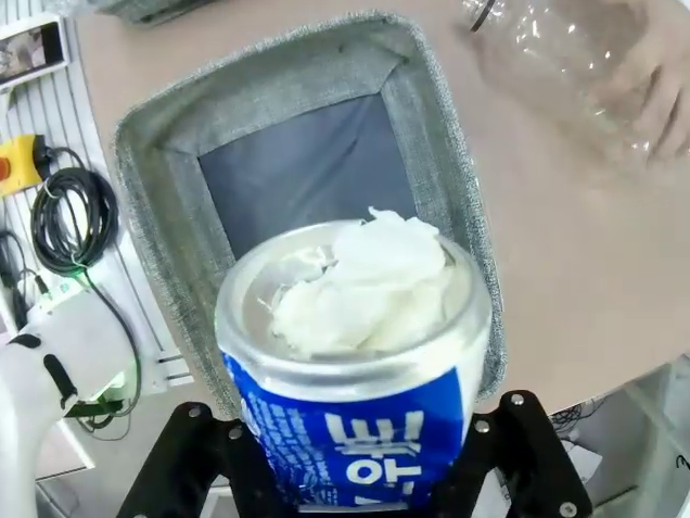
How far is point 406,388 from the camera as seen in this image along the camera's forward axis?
0.077 meters

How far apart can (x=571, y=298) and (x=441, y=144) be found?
8.18 inches

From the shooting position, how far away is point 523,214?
317 millimetres

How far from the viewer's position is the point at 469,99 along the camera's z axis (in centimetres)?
29.3

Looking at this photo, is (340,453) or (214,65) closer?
(340,453)

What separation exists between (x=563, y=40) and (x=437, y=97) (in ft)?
0.585

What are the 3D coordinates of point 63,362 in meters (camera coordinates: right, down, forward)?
(-0.335, 0.121, 0.364)

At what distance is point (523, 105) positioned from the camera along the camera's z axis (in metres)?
0.292

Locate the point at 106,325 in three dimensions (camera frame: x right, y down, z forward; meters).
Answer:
(-0.326, 0.089, 0.457)

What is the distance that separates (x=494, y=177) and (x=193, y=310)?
0.268 meters

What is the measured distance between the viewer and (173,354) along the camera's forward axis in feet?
1.696

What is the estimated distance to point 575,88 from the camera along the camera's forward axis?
28.3 cm

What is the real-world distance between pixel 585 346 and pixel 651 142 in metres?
0.225

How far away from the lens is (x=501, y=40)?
27.7cm

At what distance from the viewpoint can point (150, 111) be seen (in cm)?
23.2

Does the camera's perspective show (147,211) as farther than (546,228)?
No

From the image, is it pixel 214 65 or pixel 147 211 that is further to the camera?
pixel 147 211

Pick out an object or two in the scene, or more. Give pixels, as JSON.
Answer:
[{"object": "red button", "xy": [2, 168]}, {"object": "coiled black cable", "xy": [68, 222]}]
